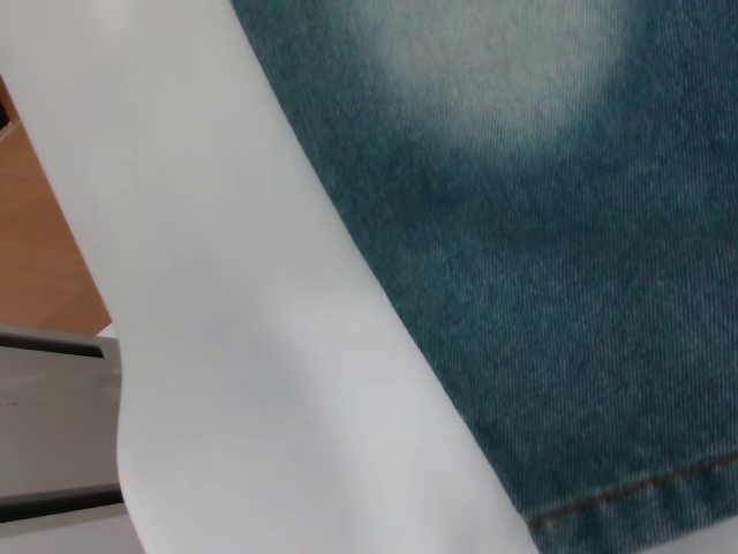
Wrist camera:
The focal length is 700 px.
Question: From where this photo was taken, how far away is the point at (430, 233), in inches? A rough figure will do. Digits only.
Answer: 9

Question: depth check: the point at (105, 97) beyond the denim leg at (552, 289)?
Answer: Yes.

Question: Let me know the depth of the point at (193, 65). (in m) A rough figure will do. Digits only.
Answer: 0.27

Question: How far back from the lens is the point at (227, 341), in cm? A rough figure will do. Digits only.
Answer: 24

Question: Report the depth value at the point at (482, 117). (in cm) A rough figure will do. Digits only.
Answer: 22

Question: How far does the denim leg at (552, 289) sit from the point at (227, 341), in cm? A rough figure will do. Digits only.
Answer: 11

